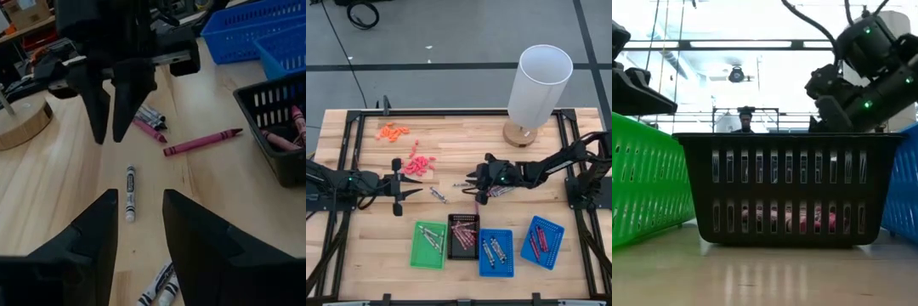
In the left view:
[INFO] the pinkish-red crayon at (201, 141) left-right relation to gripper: Right
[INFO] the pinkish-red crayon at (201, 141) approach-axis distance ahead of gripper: 20.8 centimeters
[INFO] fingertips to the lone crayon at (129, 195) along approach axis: 16.8 centimeters
